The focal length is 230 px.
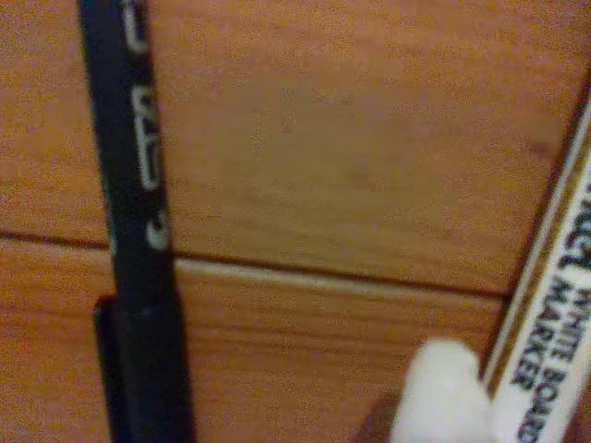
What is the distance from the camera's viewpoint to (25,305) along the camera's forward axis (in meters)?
0.075

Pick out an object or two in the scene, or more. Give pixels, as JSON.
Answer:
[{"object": "smooth matte barrel", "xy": [129, 222]}, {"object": "white marker", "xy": [545, 341]}]
